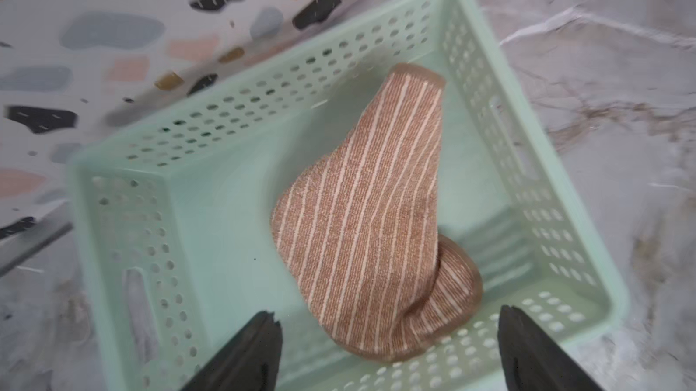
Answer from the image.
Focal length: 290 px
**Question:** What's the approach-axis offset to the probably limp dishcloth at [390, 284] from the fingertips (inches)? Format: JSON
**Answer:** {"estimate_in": 4.2}

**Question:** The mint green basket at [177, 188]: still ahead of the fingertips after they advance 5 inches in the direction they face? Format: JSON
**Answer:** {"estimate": true}

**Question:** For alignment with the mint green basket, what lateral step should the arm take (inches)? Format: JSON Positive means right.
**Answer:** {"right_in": -8.4}

